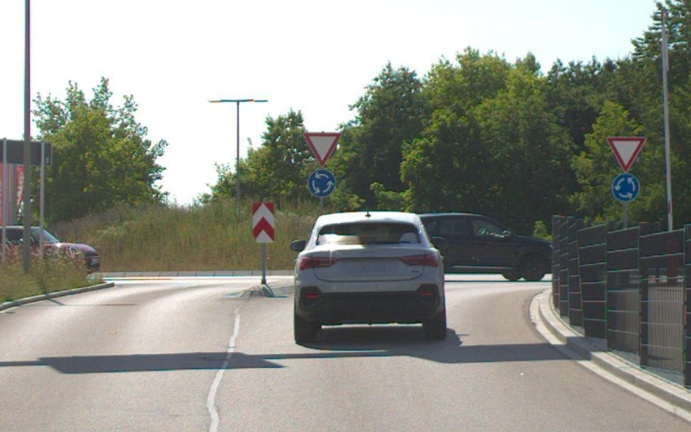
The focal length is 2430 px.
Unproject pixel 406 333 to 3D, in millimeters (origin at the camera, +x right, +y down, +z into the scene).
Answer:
(757, 1461, 30238)

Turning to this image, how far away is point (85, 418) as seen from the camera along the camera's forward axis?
19.3 m

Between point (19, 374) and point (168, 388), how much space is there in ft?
10.0

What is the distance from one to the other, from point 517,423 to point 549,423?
24 centimetres

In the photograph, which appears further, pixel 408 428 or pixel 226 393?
pixel 226 393

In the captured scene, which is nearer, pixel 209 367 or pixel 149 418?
pixel 149 418

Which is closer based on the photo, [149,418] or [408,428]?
[408,428]

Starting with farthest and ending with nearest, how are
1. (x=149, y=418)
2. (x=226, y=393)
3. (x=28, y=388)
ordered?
(x=28, y=388) → (x=226, y=393) → (x=149, y=418)

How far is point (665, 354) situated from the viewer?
22596mm

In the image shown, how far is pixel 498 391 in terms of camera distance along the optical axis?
21167mm

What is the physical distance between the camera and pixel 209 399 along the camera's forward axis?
67.7 feet

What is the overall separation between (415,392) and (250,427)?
10.7 feet

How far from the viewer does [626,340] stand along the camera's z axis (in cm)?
2689

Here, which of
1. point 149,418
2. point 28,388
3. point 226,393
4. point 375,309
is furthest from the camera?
point 375,309

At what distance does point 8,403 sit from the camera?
825 inches

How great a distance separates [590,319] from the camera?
31779mm

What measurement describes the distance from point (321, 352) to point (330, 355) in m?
0.90

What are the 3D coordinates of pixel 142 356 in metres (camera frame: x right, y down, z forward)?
(-2.25, 1.55, 26.88)

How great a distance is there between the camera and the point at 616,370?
23.3m

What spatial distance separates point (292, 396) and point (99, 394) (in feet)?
6.18

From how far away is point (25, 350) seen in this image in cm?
2845

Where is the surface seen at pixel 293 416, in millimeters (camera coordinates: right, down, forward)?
(-410, 1566, 19012)

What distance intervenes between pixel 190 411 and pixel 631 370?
551 centimetres
